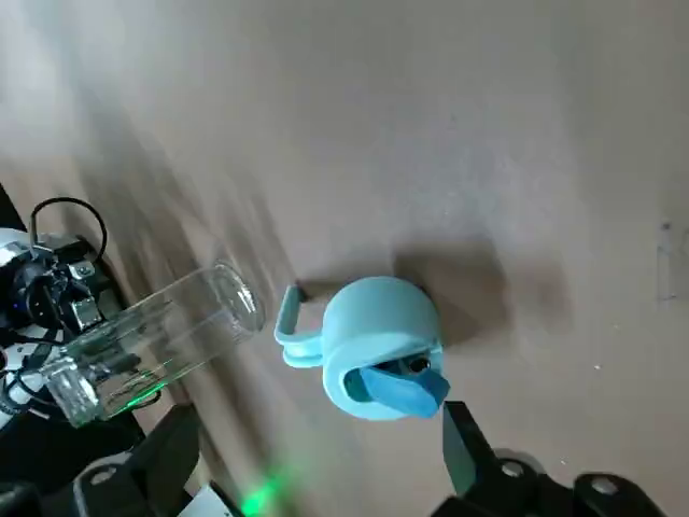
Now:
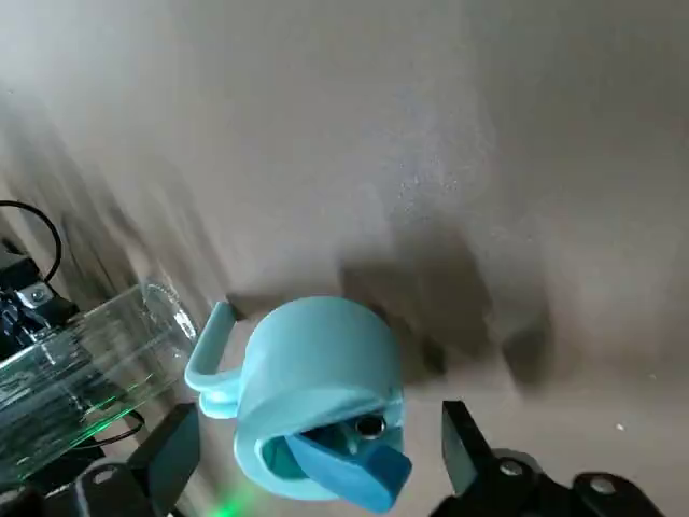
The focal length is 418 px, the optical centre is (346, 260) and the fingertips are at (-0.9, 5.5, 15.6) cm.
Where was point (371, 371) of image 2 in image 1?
[420, 326]
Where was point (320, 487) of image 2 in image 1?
[384, 407]
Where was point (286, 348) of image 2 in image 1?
[358, 310]
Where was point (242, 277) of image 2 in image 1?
[310, 266]
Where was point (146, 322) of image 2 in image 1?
[210, 298]
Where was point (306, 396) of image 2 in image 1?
[375, 340]
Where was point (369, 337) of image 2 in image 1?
[417, 304]
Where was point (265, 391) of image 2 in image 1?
[346, 338]
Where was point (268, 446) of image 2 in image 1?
[347, 378]
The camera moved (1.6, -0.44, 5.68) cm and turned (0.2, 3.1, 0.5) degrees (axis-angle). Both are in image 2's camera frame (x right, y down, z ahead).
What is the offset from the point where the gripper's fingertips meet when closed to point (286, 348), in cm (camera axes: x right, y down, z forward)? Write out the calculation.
Same point in image 1: (358, 310)
Lens distortion: small
Corrected for the turn = (358, 310) rotated by (-0.2, -3.1, -0.5) degrees = (336, 311)
Disparity in x = 336 - 286 = 50 px
Pixels from centre = 336 - 346 = -10 px
Depth = (focal length * move right - pixels from centre * move ahead) / disparity = (418 * 1.6 - (-10) * 5.68) / 50 = (668.8 - (-56.8)) / 50 = 725.6 / 50 = 14.5 cm
Right of the camera = (x - centre x) * depth / focal length = (286 - 346) * 14.5 / 418 = -2.1 cm
Down from the camera = (y - centre y) * depth / focal length = (348 - 260) * 14.5 / 418 = 3.1 cm
From the fingertips = (right, down, depth) - fingertips = (-2.1, 3.1, 14.5) - (-0.9, 5.5, 15.6) = (-1.2, -2.4, -1.1) cm
Between the fingers? no
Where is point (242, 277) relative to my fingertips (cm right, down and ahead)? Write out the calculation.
Same point in image 1: (310, 266)
Lens distortion: small
Corrected for the turn = (310, 266) rotated by (-0.2, -3.1, -0.5) degrees = (287, 268)
Disparity in x = 287 - 242 = 45 px
Pixels from centre = 287 - 346 = -59 px
Depth = (focal length * move right - pixels from centre * move ahead) / disparity = (418 * 1.6 - (-59) * 5.68) / 45 = (668.8 - (-335.12)) / 45 = 1003.92 / 45 = 22.3 cm
Right of the camera = (x - centre x) * depth / focal length = (242 - 346) * 22.3 / 418 = -5.5 cm
Down from the camera = (y - centre y) * depth / focal length = (277 - 260) * 22.3 / 418 = 0.9 cm
From the fingertips = (right, down, depth) - fingertips = (-5.5, 0.9, 22.3) - (-0.9, 5.5, 15.6) = (-4.6, -4.6, 6.7) cm
Between the fingers? no
